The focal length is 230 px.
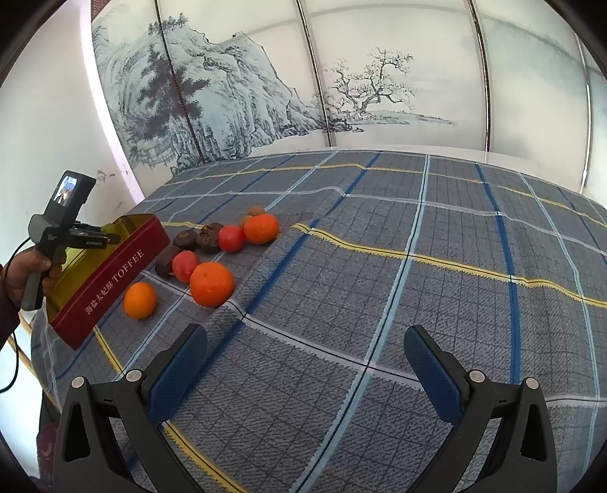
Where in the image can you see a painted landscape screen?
(265, 94)

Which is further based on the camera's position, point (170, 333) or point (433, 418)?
point (170, 333)

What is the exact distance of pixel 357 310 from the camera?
6.51 inches

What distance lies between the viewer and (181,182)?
63.0 cm

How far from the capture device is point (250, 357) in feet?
0.495

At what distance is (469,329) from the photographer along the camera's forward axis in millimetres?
127

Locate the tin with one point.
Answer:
[113, 277]

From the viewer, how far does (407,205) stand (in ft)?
0.854

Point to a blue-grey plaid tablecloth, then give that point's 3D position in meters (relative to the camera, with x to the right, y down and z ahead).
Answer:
(417,265), at (0.097, 0.008, 0.185)

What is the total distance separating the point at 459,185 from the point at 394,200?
120mm

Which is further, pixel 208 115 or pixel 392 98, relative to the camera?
pixel 208 115

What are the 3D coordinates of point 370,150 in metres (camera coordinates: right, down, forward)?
(0.147, -0.235, 0.466)

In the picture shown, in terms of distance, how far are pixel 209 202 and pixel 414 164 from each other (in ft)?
1.267

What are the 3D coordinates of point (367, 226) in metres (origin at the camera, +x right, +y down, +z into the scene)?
(0.068, -0.032, 0.243)

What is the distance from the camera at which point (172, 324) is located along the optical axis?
188 millimetres

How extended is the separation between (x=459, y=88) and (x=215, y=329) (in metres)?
0.742

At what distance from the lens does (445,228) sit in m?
0.213

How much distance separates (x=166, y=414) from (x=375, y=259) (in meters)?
0.190

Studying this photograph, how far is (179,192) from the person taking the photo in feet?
1.749

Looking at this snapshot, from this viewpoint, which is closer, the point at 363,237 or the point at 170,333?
the point at 170,333
